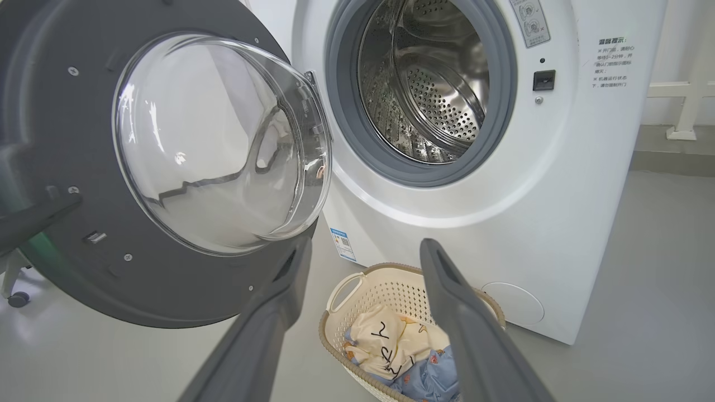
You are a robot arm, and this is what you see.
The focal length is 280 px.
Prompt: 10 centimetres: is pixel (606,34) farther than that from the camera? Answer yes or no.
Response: Yes.

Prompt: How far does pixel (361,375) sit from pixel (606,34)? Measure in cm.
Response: 47.2 centimetres.

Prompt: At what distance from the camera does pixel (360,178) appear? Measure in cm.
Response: 58.3 centimetres.

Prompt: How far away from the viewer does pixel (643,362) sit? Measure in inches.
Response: 16.1 inches.

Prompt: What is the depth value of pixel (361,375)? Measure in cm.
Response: 37.9 centimetres.

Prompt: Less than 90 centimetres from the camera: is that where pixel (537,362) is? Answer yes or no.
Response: Yes.

